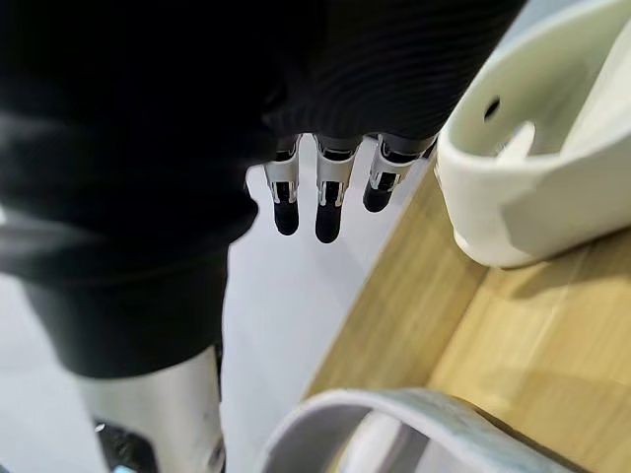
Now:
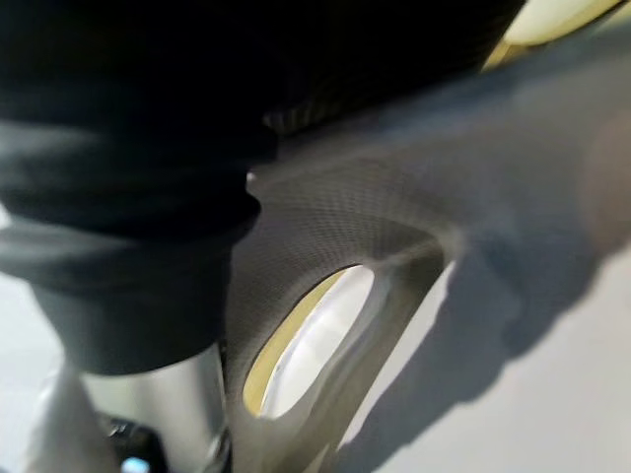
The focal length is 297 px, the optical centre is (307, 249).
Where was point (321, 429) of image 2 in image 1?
out of view
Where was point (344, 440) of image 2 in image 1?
out of view
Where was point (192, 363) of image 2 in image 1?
on the gripper
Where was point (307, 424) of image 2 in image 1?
out of view
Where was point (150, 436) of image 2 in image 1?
on the gripper
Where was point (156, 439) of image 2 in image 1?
on the gripper
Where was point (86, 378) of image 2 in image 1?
on the gripper
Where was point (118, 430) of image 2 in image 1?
on the gripper
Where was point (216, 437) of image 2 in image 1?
on the gripper
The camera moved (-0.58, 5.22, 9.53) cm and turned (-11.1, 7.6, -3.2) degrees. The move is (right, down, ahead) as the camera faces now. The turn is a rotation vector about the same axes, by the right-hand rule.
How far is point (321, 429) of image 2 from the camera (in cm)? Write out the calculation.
Same point in image 1: out of view, so can't triangulate
Estimated depth ≈ 12.6 cm
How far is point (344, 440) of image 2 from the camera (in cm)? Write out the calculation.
Same point in image 1: out of view, so can't triangulate
Estimated depth ≈ 12.2 cm
